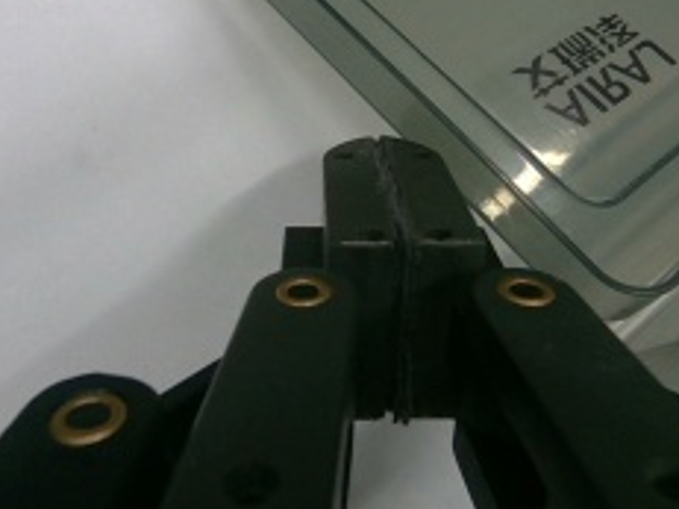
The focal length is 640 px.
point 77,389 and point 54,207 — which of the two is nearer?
point 77,389

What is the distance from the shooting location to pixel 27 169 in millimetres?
107

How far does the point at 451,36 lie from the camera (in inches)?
4.91

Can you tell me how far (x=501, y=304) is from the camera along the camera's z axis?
76 millimetres

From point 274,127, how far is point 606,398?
3.00 inches

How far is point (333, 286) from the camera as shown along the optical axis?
3.08 inches

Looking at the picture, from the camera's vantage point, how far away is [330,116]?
0.119 metres

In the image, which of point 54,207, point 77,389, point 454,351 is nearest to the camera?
point 77,389

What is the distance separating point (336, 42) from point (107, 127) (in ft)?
0.152

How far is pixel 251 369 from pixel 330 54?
7.7 centimetres

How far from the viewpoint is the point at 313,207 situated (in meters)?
0.112

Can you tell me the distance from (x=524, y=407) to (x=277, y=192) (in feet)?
0.204

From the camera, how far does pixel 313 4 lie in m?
0.124

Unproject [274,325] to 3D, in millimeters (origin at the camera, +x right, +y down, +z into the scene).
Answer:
(-7, 8, 71)

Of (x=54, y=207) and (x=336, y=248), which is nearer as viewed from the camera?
(x=336, y=248)

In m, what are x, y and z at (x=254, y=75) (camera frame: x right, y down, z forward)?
(-0.016, -0.034, 0.119)

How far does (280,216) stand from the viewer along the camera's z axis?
0.111m

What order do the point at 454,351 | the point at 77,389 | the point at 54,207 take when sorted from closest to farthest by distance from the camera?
the point at 77,389 → the point at 454,351 → the point at 54,207

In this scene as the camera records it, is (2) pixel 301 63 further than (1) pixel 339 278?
Yes

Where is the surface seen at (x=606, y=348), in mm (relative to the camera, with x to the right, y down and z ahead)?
(28, 10, 69)

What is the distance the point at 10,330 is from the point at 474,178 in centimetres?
8.2

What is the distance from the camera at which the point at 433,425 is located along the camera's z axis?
99 mm
